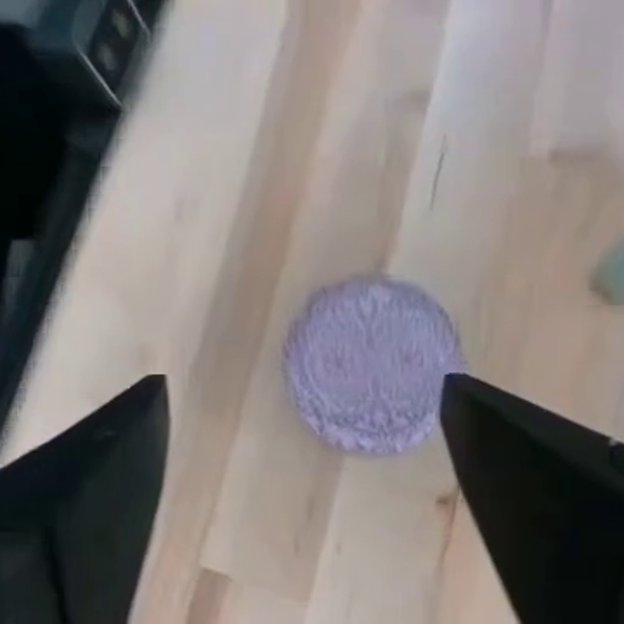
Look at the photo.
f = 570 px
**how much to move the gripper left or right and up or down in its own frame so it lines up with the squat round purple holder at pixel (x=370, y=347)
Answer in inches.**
1 in right and 1 in down.

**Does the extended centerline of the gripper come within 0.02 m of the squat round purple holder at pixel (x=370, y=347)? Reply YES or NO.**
NO.

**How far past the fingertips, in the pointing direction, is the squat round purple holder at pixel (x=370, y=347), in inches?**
3 in forward.

